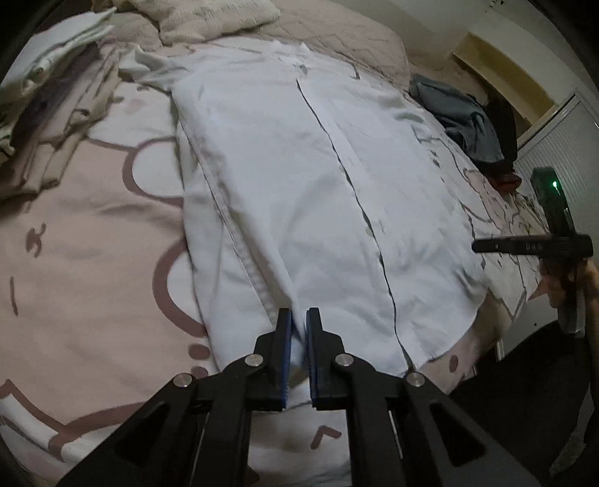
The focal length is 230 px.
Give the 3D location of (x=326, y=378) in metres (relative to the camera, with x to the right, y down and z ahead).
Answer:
(0.011, 0.045, 0.075)

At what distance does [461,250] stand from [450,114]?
0.642m

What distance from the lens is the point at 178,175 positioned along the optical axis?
0.193m

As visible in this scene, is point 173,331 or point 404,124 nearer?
point 173,331

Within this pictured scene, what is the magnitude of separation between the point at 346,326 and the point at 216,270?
0.115m

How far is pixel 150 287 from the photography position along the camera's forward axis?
14.2 cm

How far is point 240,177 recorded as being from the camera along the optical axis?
0.218 meters

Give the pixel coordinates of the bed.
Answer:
[86,240]

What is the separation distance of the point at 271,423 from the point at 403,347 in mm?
143

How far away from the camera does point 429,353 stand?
0.206 meters

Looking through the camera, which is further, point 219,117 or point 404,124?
point 404,124

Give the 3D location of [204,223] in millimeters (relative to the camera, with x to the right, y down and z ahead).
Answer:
(-72, -25, 169)

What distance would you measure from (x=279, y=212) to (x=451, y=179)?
1.458 ft

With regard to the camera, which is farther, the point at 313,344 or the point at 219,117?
the point at 219,117

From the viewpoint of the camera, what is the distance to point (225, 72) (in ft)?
1.026

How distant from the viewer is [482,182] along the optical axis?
0.544 meters

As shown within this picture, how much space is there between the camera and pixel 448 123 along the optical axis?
60.3 centimetres

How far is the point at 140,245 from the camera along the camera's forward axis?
0.494 ft
